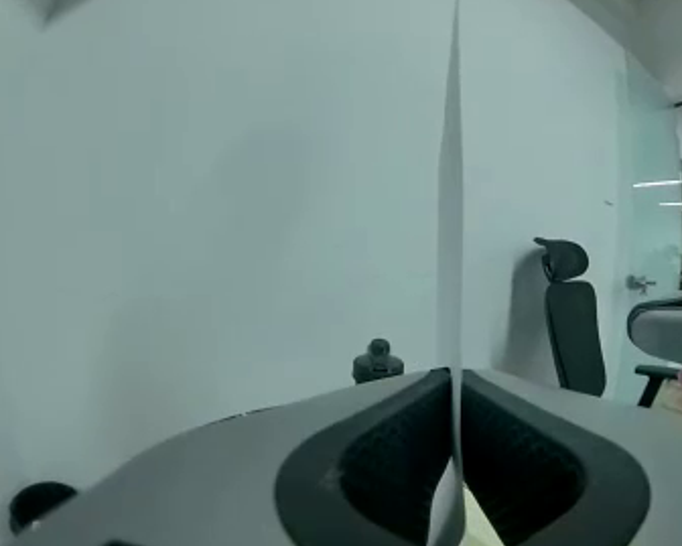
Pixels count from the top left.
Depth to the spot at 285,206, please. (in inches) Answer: Close to 33.5 in.
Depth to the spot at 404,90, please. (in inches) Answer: Close to 34.6 in.
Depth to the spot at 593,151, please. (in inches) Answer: Close to 43.6 in.
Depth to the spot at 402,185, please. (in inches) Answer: Close to 36.0 in.
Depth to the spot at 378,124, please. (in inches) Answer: Close to 34.4 in.
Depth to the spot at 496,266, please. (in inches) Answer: Close to 40.4 in.
